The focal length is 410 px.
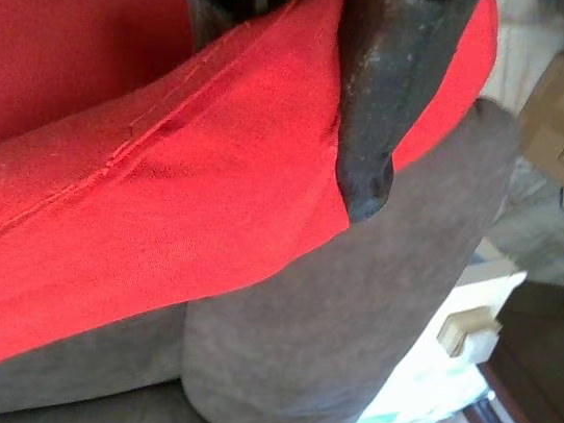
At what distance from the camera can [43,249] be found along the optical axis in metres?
0.062

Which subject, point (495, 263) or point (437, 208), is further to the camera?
point (495, 263)

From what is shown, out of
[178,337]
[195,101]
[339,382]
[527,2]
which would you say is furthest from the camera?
[527,2]

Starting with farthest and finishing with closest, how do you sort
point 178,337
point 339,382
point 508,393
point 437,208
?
point 508,393 > point 178,337 > point 339,382 > point 437,208

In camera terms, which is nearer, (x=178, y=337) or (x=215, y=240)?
(x=215, y=240)

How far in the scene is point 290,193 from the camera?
68 millimetres

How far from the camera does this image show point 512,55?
94.2 cm

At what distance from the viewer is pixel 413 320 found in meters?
0.424

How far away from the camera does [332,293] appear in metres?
0.373

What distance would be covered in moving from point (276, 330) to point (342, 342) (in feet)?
0.227

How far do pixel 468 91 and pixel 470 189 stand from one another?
0.828 ft

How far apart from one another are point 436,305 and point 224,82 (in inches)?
16.74

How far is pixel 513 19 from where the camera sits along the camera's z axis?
0.884 m

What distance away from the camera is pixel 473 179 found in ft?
1.075

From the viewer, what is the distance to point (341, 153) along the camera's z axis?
6.7cm

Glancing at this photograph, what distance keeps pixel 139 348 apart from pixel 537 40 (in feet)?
3.376

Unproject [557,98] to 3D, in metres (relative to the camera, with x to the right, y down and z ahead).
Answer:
(0.635, -0.261, 0.966)

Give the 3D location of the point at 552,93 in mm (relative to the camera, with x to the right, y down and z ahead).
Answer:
(630, -276, 975)

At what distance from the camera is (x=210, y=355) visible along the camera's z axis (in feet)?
1.690

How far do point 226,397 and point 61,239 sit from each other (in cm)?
55.2

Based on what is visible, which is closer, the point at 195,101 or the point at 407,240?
the point at 195,101

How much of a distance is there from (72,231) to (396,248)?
0.312 m

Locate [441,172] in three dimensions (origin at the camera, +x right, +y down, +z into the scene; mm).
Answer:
(121, -29, 314)
